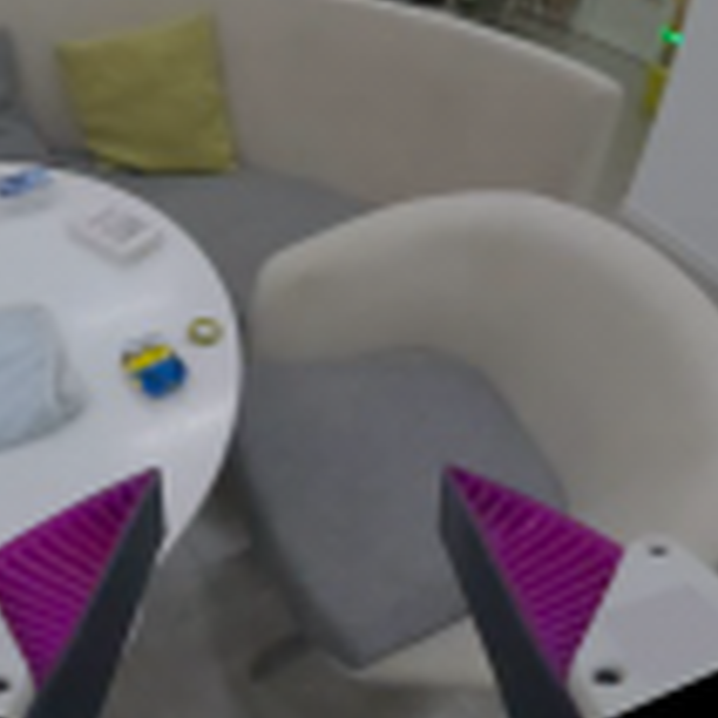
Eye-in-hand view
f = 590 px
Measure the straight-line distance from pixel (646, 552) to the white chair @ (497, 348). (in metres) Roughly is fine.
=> 0.88m or so.
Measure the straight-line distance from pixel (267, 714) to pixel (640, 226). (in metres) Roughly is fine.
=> 3.40m or so.
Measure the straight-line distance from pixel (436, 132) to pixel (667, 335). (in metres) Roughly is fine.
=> 0.77m or so.
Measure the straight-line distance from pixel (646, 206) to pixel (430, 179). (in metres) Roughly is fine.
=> 2.57m or so.
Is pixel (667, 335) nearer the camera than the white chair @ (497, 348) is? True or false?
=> true
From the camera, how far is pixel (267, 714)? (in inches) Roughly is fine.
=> 38in, roughly.
